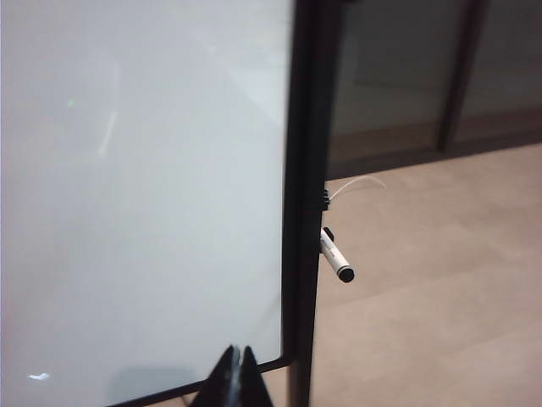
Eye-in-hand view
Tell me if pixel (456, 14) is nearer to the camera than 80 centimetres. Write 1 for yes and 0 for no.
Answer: 0
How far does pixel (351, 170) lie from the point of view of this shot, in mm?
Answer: Close to 2303 millimetres.
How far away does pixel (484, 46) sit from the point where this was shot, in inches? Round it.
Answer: Its depth is about 84 inches.
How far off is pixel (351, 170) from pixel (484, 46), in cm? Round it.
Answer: I get 98 centimetres.
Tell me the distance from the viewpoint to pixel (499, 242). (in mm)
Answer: Pixel (499, 242) sits about 1795 millimetres away.
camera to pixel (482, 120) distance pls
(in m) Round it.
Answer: Looks like 2.40 metres.
